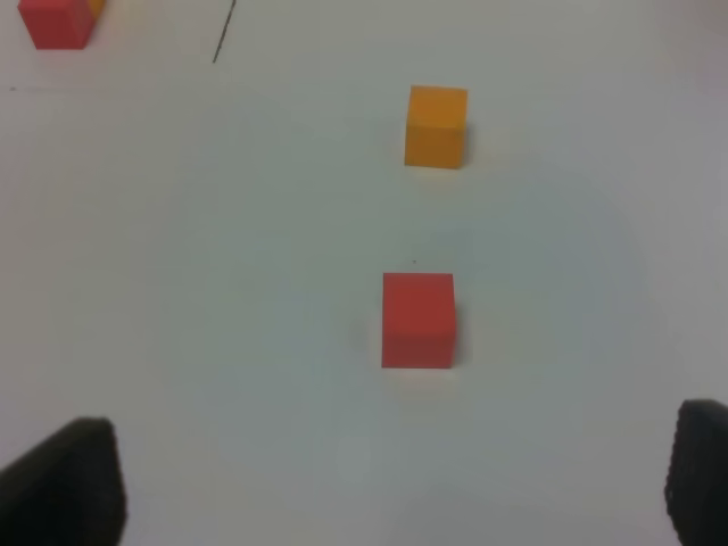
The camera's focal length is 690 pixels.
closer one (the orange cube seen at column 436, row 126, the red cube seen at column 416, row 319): The red cube
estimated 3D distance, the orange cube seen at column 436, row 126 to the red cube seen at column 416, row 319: 6 inches
